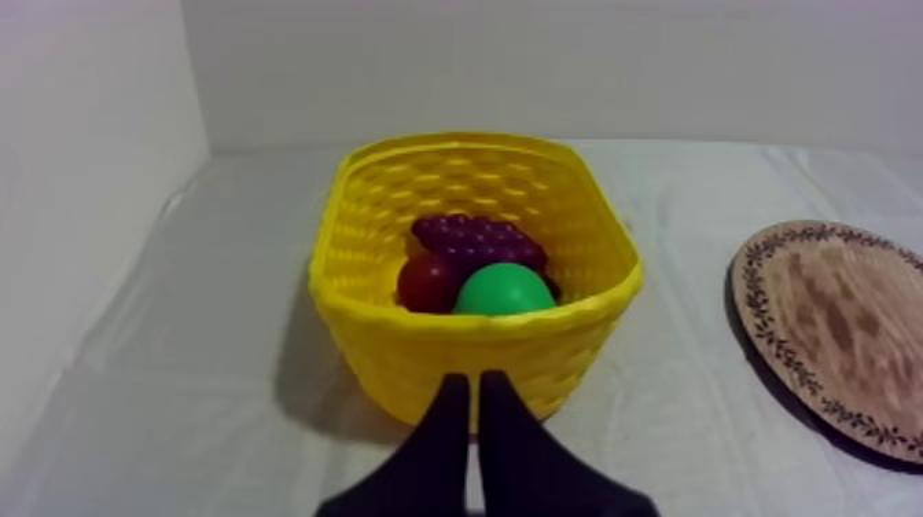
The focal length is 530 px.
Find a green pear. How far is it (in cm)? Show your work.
Pixel: (503, 292)
Endpoints: (460, 289), (548, 289)
Size in the image = 548 - 460 = 88 px
True size ≈ 6.0 cm
Depth = focal length * true size / size in the image = 530 * 6.0 / 88 = 36.1 cm
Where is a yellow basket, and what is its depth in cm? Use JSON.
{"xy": [374, 220], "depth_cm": 43.3}
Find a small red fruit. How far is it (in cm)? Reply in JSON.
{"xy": [426, 285], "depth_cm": 38.6}
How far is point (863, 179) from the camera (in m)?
0.584
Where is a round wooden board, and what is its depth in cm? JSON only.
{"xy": [831, 333], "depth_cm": 36.0}
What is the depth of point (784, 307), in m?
0.387
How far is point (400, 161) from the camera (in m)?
0.431
